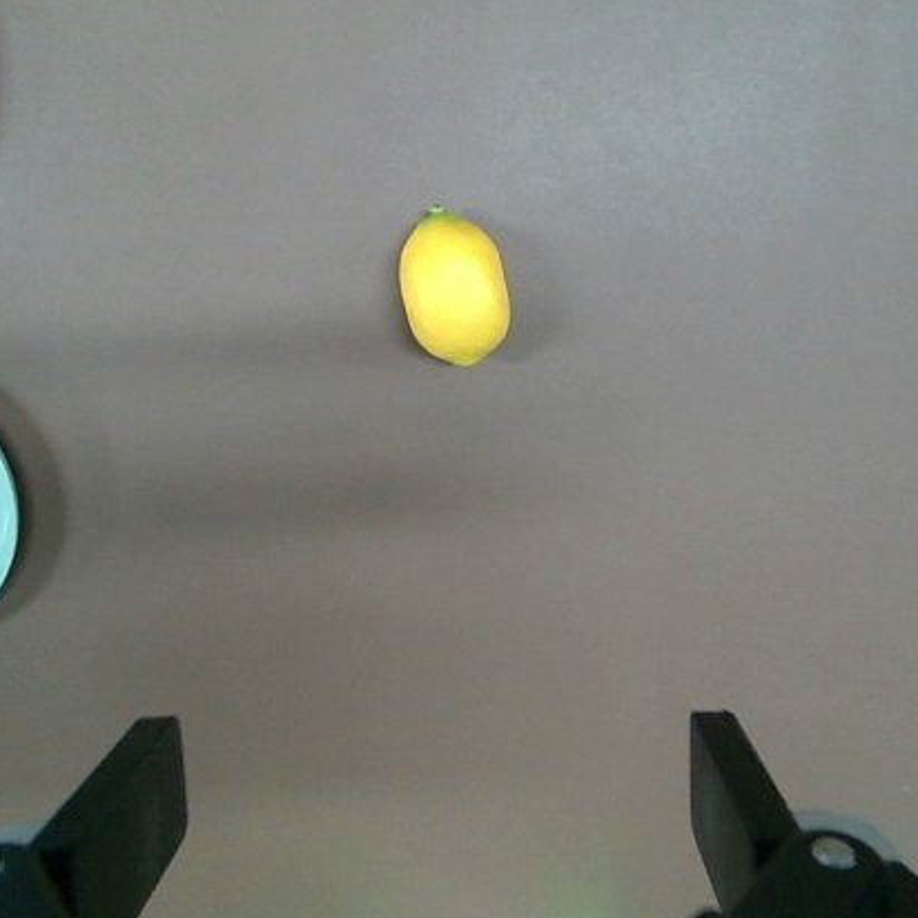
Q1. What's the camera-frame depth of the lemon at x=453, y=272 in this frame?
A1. about 46.9 centimetres

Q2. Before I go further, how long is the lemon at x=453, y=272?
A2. about 9.1 centimetres

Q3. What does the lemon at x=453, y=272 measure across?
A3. about 5.6 centimetres

